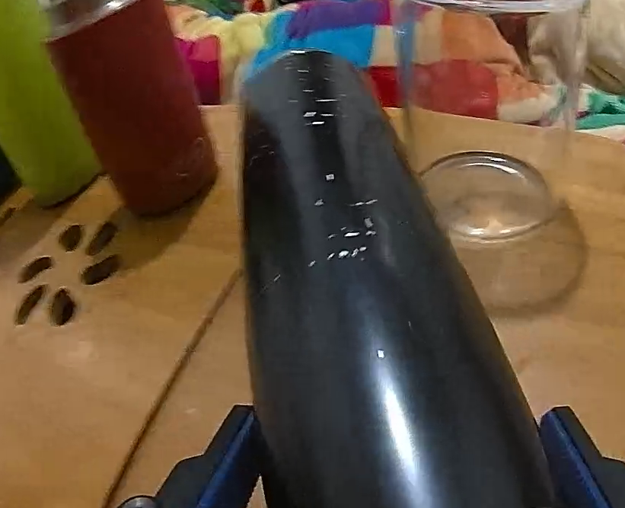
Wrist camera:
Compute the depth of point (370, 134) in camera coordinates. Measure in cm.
The camera is 13.9 centimetres from point (370, 134).
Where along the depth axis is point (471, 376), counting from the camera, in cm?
8.3 centimetres.
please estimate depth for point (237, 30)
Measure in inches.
20.1 inches from the camera.
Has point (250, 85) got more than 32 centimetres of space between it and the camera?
no
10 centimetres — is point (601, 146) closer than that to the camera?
no
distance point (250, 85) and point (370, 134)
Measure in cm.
Around 7.1 centimetres, point to point.
